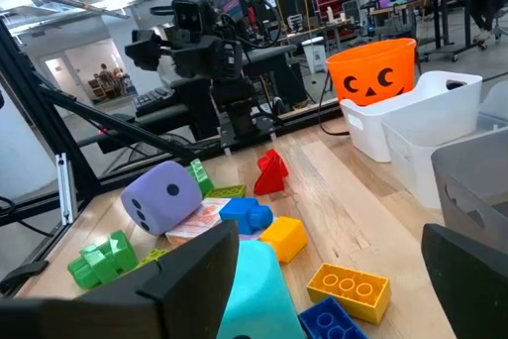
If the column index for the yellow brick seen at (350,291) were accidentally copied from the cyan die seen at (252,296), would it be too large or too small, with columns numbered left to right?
too small
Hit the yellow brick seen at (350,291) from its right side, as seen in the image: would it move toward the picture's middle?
yes
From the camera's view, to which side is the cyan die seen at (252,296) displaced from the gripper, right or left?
left
